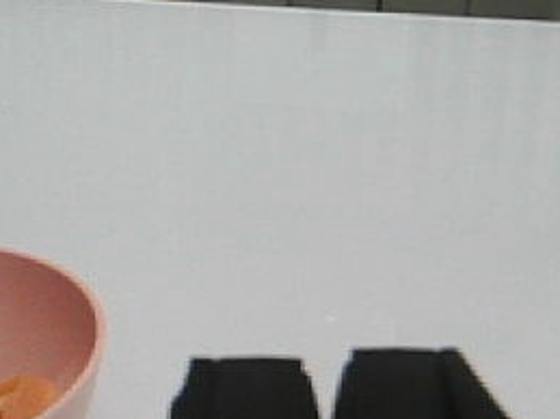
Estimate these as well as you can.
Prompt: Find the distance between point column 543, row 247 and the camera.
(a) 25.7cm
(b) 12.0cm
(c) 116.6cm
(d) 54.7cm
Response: d

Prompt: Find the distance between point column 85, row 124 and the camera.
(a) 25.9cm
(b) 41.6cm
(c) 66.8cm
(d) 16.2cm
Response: c

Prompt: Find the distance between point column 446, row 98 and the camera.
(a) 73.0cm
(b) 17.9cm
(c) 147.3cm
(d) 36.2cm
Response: a

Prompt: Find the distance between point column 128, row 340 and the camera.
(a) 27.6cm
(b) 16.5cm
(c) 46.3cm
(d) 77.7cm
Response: c

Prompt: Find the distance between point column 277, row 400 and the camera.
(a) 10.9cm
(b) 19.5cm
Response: a

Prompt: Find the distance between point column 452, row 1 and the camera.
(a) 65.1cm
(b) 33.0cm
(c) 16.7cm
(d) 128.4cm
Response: d

